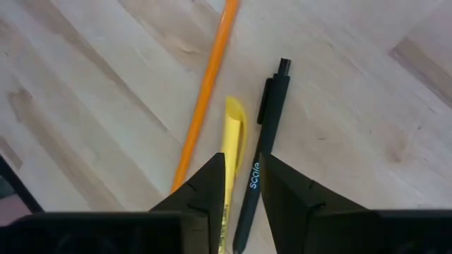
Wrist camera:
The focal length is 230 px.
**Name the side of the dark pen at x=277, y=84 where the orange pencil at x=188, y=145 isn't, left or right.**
right

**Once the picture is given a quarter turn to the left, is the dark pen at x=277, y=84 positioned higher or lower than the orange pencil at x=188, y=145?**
higher

